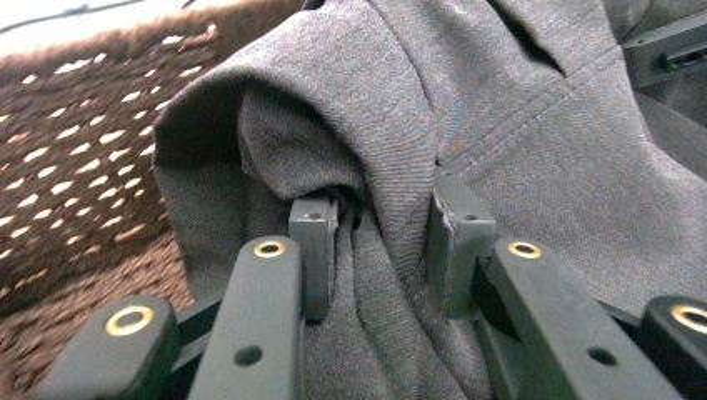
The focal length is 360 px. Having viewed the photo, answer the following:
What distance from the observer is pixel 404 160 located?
0.306 ft

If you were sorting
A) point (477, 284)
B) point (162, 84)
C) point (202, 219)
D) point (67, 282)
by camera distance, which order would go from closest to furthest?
1. point (477, 284)
2. point (202, 219)
3. point (162, 84)
4. point (67, 282)

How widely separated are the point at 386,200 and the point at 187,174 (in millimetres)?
63

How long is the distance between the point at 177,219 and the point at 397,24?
0.090 meters

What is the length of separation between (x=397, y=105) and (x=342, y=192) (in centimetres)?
2.7

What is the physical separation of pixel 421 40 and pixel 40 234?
7.72 inches

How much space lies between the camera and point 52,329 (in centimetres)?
18.6

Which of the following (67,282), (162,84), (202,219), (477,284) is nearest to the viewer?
(477,284)

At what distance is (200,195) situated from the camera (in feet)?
0.370

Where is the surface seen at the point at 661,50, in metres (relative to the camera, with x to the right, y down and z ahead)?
(0.148, -0.072, 0.173)

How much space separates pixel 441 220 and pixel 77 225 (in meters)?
0.193

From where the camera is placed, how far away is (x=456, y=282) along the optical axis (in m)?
0.081

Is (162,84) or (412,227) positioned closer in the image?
(412,227)

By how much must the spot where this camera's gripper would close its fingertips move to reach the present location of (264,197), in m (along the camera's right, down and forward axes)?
(-0.038, -0.003, 0.002)

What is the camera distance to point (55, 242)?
184 mm

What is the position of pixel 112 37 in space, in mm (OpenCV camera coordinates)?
(-94, -63, 139)

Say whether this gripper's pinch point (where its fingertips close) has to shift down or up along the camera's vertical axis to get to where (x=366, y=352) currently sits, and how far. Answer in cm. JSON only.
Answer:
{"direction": "down", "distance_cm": 3.3}

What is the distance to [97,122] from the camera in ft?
0.516

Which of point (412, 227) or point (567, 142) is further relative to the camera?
point (567, 142)

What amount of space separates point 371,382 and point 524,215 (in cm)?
6.9

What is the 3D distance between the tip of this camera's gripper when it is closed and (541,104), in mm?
63

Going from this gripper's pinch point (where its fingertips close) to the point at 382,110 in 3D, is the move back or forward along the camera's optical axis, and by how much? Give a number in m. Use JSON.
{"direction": "back", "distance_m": 0.018}

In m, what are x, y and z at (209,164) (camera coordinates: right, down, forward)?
(-0.045, -0.011, 0.111)

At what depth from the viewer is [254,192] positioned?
0.380 ft

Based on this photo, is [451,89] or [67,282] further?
[67,282]

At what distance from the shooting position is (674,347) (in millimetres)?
53

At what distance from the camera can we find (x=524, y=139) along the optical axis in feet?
0.383
